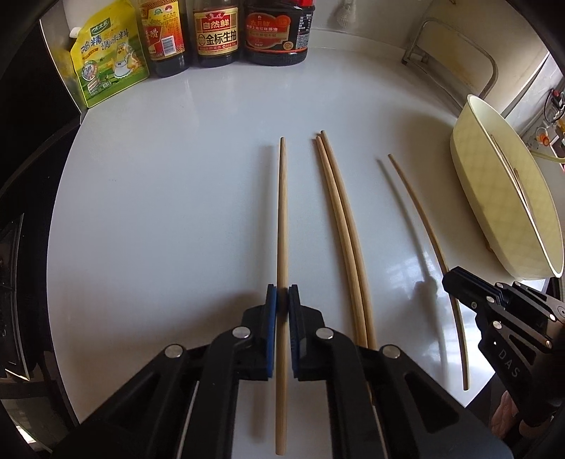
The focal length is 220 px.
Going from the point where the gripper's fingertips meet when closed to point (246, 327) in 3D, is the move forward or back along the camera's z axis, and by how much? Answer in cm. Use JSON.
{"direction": "back", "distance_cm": 5.0}

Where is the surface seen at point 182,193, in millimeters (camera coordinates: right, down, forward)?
(-79, -35, 157)

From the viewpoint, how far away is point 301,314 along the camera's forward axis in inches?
3.54

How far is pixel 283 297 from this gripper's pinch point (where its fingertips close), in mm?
8

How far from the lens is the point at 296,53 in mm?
226

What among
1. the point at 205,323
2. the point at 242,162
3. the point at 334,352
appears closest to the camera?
the point at 334,352

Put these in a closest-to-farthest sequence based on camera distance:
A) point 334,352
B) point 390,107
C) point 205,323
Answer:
point 334,352, point 205,323, point 390,107

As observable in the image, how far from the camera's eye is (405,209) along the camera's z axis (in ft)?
0.561

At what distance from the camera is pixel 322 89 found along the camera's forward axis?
22.6 cm

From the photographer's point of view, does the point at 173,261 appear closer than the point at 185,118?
Yes

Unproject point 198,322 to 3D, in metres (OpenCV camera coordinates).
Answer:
(-0.054, 0.056, 0.126)

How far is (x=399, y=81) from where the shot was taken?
27.7cm

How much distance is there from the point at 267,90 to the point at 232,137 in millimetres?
92

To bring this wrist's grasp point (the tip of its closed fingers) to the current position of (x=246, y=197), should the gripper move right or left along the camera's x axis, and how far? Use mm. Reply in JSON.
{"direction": "left", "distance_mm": 26}

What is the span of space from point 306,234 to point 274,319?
77 millimetres

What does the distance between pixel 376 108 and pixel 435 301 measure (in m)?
0.236

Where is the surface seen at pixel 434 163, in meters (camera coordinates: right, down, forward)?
(0.183, -0.088, 0.201)

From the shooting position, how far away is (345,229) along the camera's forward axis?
0.154m

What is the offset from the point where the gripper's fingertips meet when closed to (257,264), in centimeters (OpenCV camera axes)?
(-1.6, -1.6, 1.3)

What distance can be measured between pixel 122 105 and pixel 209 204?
23.8 centimetres

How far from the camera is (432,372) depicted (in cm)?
12.1

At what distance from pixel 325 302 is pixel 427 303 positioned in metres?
0.091

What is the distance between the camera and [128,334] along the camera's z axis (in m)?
0.116

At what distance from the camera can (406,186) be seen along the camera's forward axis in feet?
0.583

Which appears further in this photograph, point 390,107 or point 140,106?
point 390,107

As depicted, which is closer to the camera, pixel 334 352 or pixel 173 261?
pixel 334 352
